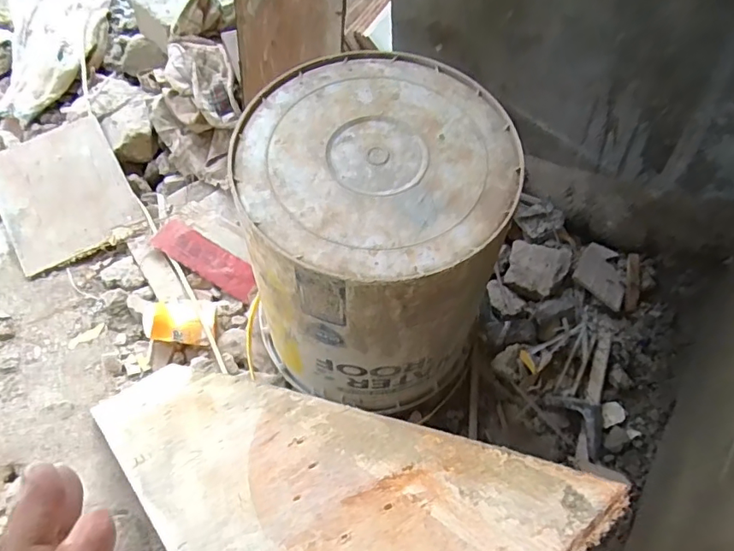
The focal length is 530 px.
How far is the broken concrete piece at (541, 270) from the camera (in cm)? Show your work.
Endpoints: (509, 255), (569, 271)
Real size ≈ 9.5 cm
Size in the image = √((569 - 509)² + (271 - 255)²) = 62 px
Depth = focal length × real size / size in the image = 530 × 9.5 / 62 = 81.2 cm
